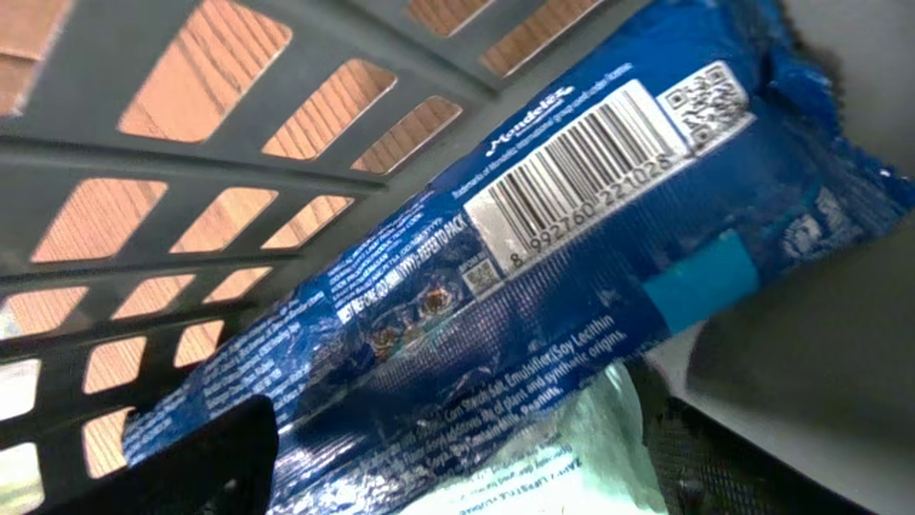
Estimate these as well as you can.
Input: Seen in this image, does the gripper lie right or left of the barcode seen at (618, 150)?
Output: left
Input: Say right or left: which way should the blue packet move to be centred horizontally in this photo?
Output: left
